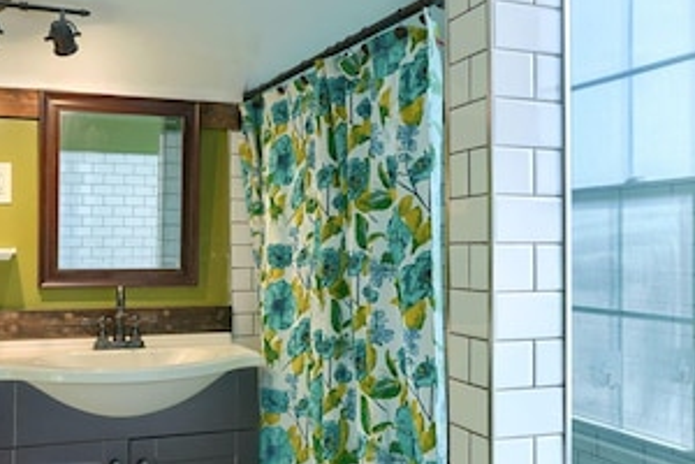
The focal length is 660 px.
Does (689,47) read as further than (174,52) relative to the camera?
No

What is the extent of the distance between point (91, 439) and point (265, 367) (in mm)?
586

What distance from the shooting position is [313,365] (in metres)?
1.83

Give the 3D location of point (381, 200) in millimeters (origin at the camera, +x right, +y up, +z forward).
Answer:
(63, 69, 1553)

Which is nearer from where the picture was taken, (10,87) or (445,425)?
(445,425)

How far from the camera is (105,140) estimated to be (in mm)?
2193

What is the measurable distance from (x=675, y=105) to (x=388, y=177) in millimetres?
599

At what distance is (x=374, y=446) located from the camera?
1.57 metres

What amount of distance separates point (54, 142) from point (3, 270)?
0.47m

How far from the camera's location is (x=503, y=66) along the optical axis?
114 centimetres

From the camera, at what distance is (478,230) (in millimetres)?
1146

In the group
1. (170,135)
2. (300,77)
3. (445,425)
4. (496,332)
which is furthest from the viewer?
(170,135)

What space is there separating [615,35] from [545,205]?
0.52m

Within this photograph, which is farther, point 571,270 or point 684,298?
point 684,298

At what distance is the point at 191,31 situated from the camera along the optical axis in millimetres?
2036

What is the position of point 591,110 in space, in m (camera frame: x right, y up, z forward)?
(0.45, 0.23, 1.40)

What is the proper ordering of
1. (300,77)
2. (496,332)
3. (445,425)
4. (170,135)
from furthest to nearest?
(170,135), (300,77), (445,425), (496,332)

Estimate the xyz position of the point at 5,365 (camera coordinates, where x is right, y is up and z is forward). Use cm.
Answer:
(-96, -37, 169)

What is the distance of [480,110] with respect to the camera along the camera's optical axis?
45.0 inches

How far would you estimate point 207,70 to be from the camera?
2.22 meters

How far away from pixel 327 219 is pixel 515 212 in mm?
702

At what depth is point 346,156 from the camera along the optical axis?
5.57ft

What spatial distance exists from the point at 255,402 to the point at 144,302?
1.87 ft
